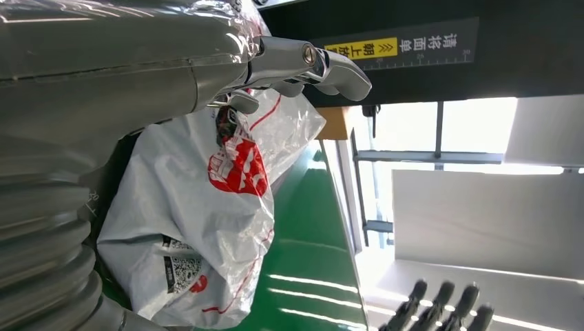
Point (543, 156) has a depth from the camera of 90.3 inches.
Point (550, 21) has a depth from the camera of 11.3 inches.
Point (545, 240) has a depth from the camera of 98.8 inches.
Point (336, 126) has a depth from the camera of 23.9 inches.
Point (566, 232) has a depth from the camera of 95.1 inches.
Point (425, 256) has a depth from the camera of 121.8 inches.
